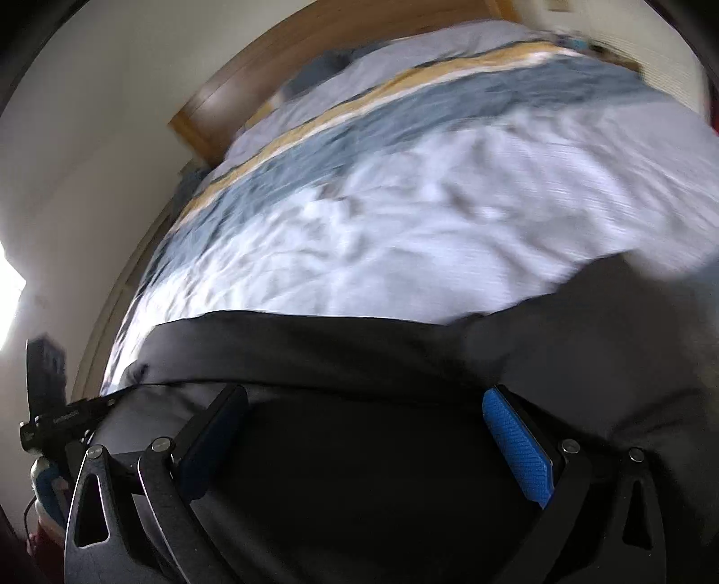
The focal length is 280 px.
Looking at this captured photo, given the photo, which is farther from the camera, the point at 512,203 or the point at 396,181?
the point at 396,181

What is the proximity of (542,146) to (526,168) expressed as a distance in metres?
0.054

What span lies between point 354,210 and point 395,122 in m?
0.267

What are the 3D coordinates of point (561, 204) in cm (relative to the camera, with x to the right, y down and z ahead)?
(16.4, -8.5, 17.8)

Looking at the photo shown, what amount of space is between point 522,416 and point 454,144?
1.112 feet

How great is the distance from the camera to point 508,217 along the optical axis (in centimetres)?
20.1

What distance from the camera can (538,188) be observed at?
0.655 feet

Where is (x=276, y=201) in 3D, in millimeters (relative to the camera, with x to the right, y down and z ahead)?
(-167, -196, 471)

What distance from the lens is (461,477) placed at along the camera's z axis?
84 millimetres

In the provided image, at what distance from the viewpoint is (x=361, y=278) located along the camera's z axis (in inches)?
9.82

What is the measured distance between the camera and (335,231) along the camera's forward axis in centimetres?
31.3

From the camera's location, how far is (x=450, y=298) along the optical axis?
0.624ft

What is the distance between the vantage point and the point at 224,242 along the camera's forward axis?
503 mm

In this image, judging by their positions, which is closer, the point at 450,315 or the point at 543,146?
the point at 450,315

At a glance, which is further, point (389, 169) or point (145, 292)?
point (145, 292)

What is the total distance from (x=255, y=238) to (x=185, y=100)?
144.2cm

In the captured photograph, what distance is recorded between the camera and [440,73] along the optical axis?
0.547m

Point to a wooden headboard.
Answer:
(341, 40)
